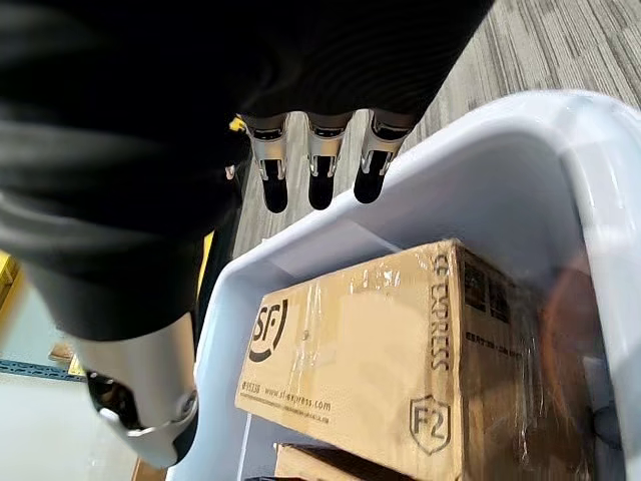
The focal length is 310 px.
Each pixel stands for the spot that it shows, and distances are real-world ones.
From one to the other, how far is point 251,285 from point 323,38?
0.277 m

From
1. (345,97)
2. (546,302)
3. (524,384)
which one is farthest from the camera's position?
(546,302)

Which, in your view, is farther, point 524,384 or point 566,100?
point 524,384

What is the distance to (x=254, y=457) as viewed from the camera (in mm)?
320

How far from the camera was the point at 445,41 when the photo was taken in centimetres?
6.4

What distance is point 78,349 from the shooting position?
0.060 metres

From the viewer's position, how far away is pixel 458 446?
0.378ft

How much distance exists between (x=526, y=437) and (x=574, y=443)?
0.068 meters

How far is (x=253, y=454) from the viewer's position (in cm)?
32.0

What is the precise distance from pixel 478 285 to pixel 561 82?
608mm

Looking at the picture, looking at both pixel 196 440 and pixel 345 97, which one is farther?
pixel 196 440

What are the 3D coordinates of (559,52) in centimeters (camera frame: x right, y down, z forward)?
(45.5, -36.4, 55.8)

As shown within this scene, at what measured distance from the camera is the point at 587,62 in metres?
0.511

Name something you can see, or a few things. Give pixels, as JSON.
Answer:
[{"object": "carton", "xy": [382, 361]}]

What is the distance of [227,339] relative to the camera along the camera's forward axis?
13.00 inches

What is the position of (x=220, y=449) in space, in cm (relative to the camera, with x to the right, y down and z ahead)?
(-8.4, 19.2, 31.3)

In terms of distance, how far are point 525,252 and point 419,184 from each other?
6.8cm

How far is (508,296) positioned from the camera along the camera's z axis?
0.546 ft
